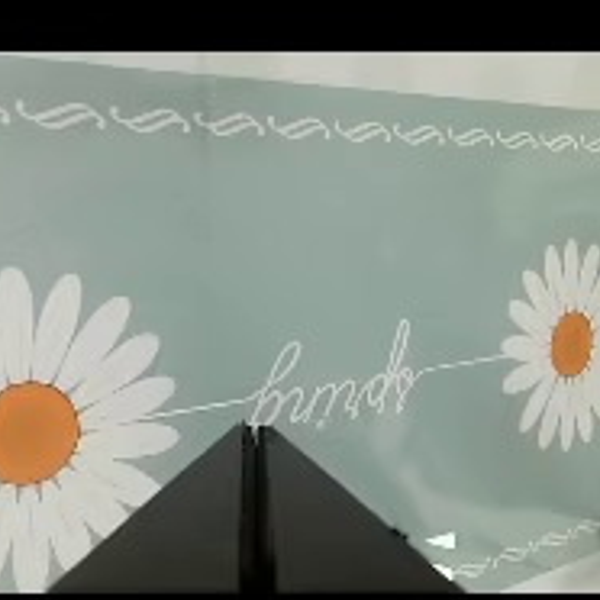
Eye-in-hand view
Hey, which is nearer the camera, the spot at <553, 179> or the spot at <8, 559>?
=> spot at <8, 559>
From the camera, how far is the spot at <108, 320> in inches? Number only.
=> 11.5
Going by depth from the camera, is the spot at <169, 137> the nearer one relative to the spot at <514, 353>? Write 1 for yes and 0 for no.
=> 1
